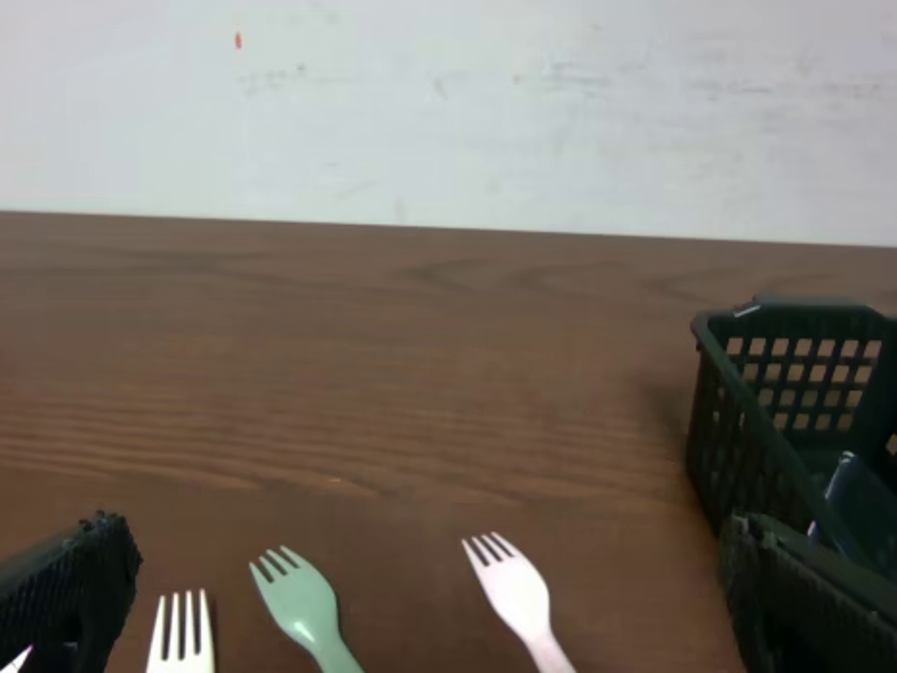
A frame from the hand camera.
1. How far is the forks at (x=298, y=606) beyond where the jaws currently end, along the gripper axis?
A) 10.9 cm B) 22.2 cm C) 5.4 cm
A) 10.9 cm
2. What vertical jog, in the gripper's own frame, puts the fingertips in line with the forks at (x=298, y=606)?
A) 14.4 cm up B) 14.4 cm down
B) 14.4 cm down
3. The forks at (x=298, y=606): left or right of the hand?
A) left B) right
A) left
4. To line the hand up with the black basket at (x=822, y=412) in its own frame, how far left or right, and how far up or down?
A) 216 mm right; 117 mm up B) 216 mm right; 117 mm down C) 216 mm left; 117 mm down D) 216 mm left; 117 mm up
B) 216 mm right; 117 mm down
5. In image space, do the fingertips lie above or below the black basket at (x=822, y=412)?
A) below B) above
A) below
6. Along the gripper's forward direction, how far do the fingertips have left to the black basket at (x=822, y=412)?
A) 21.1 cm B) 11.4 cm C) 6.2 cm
A) 21.1 cm
